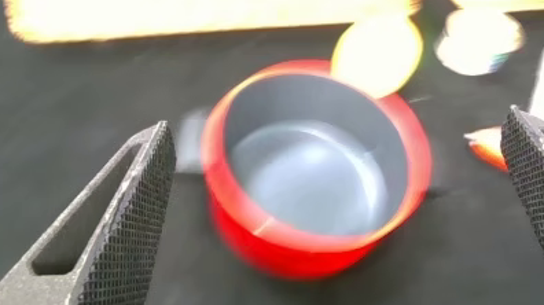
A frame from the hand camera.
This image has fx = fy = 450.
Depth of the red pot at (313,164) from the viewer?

Maybe 369 millimetres.

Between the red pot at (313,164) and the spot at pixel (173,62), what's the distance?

About 158 millimetres.

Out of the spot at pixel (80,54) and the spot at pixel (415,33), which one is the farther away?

The spot at pixel (415,33) is further.

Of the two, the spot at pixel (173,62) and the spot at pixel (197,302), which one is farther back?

The spot at pixel (173,62), I'd say.

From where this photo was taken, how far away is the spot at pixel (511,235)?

356 millimetres, roughly.

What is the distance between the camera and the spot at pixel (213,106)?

Maybe 387 millimetres.

